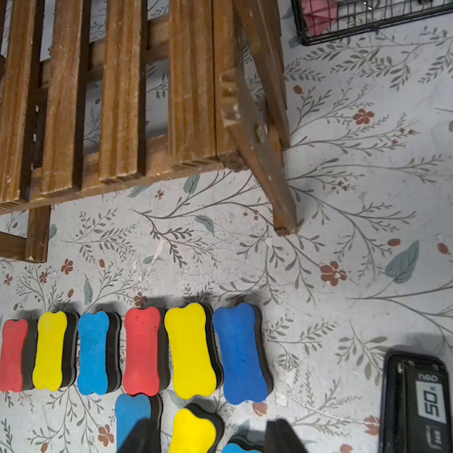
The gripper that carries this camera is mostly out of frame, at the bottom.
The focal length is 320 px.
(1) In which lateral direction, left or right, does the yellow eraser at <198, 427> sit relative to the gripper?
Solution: Pretty sure it's left.
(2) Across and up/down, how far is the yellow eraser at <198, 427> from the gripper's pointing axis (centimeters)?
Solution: You'd move 1.4 cm left and 14.1 cm down.
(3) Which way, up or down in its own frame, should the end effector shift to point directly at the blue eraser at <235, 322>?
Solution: It's down.
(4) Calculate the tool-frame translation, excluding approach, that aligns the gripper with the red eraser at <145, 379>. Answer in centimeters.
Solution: It's 6.2 cm left and 12.7 cm down in the gripper's frame.
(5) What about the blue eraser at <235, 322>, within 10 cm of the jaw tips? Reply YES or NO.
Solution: NO
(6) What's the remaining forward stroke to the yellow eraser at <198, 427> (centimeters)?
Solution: 10.6 cm ahead.
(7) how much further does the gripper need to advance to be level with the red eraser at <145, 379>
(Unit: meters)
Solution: Approximately 0.140 m.
